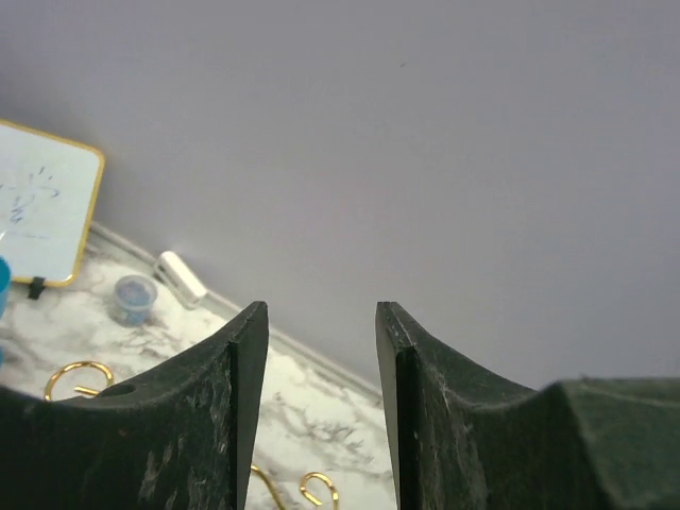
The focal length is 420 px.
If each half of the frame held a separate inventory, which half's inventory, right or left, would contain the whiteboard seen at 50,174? left
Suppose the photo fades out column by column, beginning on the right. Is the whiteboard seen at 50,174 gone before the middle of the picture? no
